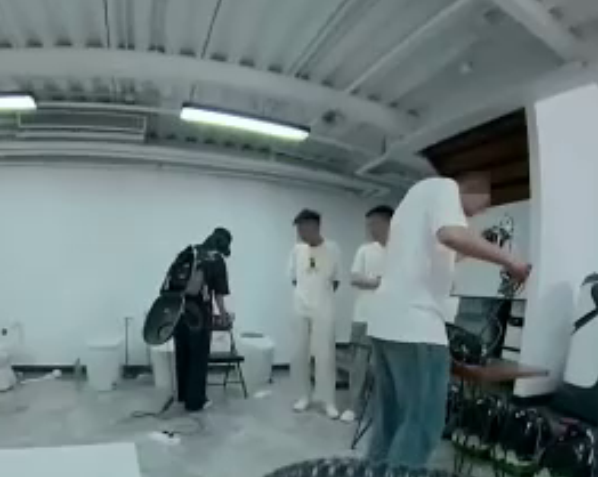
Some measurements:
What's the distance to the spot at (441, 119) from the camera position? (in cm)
322.7 cm
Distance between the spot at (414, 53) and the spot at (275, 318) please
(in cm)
314.8 cm
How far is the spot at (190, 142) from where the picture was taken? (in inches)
166.0 in
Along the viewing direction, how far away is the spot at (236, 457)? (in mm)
1738 mm
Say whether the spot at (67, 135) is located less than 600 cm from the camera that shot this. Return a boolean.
true
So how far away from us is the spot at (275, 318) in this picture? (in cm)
426.6 cm
